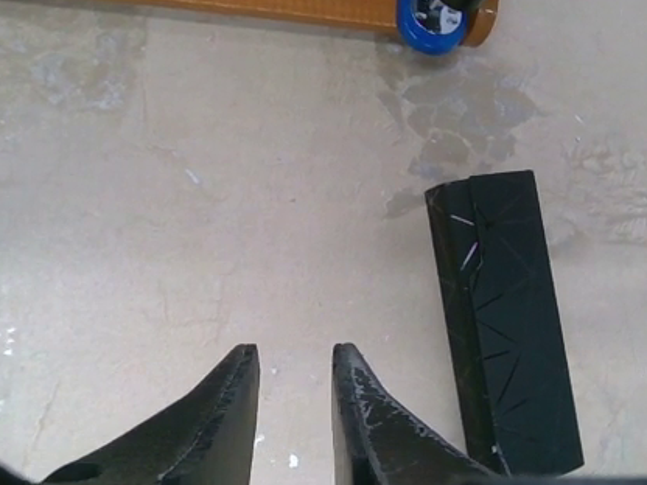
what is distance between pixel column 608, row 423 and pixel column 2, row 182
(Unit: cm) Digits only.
36.1
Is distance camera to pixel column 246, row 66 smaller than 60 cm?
Yes
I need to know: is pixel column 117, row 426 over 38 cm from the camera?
No
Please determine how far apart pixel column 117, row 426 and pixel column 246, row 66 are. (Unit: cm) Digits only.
19.7
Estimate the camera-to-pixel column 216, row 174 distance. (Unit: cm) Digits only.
31.7
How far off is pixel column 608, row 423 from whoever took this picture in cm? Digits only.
35.7
